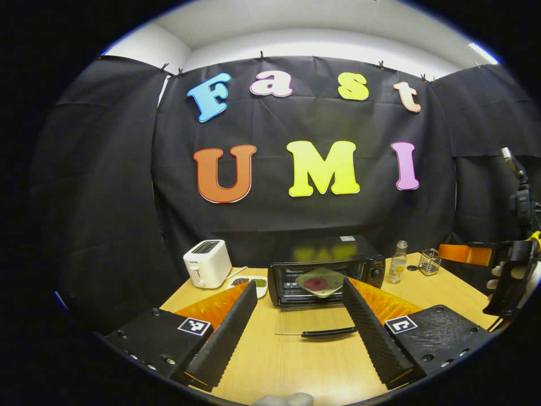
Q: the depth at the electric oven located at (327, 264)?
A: Around 16.0 inches
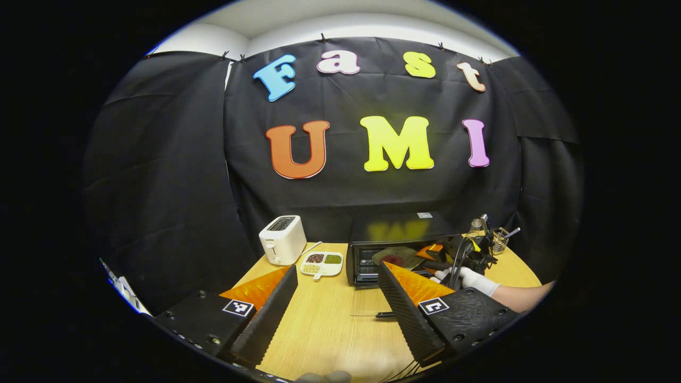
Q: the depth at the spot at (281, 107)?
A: Around 26.8 inches
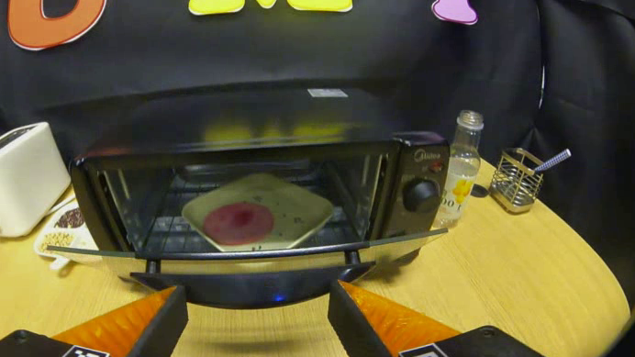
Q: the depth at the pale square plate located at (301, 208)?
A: Around 13.2 inches
